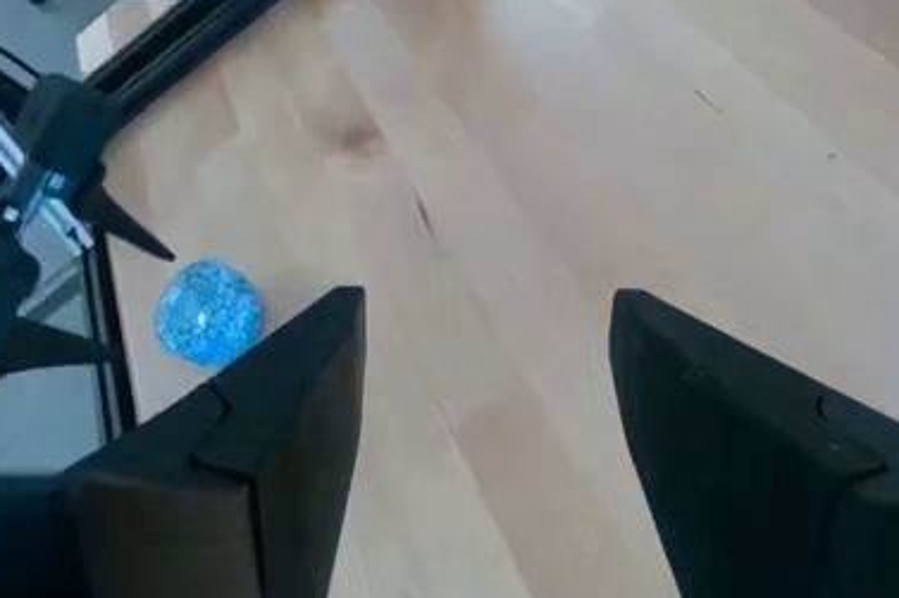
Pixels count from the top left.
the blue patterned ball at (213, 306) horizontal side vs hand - Left.
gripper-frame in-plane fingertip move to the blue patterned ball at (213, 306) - 0.136 meters left, 0.171 meters down.
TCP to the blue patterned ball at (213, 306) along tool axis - 0.310 meters.
